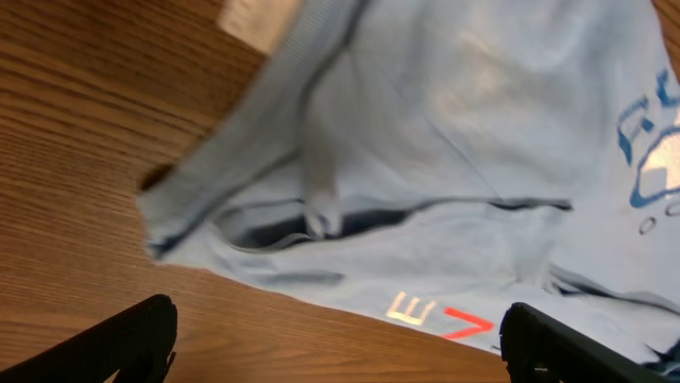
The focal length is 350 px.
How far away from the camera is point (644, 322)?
306 mm

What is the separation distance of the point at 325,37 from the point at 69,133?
0.12m

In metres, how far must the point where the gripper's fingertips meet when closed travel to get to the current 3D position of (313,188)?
0.10

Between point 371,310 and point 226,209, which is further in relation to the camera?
point 371,310

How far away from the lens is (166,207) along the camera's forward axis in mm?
181

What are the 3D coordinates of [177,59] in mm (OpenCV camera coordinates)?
(-68, -56, 143)

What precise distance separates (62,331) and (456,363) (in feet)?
1.01

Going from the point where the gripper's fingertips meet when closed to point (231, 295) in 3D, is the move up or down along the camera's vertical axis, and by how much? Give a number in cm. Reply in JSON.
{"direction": "down", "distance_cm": 3.3}

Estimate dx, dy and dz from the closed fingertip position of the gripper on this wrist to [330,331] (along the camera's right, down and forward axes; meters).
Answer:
(-0.007, 0.072, 0.166)

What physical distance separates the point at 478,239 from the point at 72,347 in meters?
0.21

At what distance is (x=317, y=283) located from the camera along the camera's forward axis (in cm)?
22.1

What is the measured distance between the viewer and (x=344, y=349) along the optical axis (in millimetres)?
277

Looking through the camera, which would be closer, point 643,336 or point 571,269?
point 571,269

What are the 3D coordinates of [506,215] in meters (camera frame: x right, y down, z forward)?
(0.101, 0.014, 0.211)

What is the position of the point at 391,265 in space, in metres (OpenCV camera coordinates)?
(0.032, 0.046, 0.219)

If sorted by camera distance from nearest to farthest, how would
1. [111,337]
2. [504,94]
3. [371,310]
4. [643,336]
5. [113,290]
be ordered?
[111,337]
[504,94]
[113,290]
[371,310]
[643,336]

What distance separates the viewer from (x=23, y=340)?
0.22m

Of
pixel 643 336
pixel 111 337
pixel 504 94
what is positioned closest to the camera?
pixel 111 337

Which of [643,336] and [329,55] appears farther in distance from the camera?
[643,336]

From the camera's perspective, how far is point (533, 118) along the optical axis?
17.5 centimetres

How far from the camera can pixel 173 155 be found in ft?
0.55

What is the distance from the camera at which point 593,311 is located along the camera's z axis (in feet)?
0.94

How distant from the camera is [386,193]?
19.1 cm

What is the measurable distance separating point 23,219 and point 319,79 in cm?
16.6

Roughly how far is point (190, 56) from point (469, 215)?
167mm

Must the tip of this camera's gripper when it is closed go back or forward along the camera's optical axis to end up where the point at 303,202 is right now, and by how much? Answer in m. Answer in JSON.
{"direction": "forward", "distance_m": 0.094}

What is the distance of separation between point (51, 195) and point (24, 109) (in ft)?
0.15
